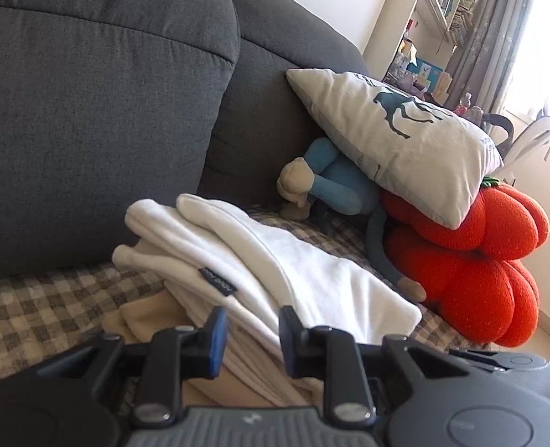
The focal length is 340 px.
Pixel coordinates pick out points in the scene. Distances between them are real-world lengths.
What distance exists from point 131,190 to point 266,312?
22.5 cm

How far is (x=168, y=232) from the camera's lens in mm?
209

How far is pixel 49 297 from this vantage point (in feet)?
0.924

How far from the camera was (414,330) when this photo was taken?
467 millimetres

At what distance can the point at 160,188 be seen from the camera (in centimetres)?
37.0

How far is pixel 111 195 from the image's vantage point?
0.317 metres

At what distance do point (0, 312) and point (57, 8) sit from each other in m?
0.301

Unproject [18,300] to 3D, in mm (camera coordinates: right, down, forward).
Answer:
(-249, 74, 257)

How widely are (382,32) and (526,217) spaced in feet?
3.390

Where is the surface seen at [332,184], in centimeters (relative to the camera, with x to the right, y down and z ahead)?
(9.2, -6.3, 53.8)

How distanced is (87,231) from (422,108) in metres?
0.595

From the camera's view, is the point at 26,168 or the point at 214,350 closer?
the point at 214,350

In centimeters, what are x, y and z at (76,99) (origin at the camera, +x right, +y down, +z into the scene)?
(-18.2, -11.7, 26.2)

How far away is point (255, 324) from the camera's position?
0.593 feet

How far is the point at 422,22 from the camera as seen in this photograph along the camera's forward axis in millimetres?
1611

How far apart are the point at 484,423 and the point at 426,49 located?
7.438 ft

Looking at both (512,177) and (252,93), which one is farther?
(512,177)

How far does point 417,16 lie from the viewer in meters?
1.546

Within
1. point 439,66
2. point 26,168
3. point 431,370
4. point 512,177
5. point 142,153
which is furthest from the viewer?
point 439,66

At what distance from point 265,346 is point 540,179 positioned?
2.407 meters

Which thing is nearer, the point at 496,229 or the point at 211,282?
the point at 211,282

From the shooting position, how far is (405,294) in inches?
20.22

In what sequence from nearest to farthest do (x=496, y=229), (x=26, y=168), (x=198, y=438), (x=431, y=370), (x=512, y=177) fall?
(x=198, y=438), (x=431, y=370), (x=26, y=168), (x=496, y=229), (x=512, y=177)
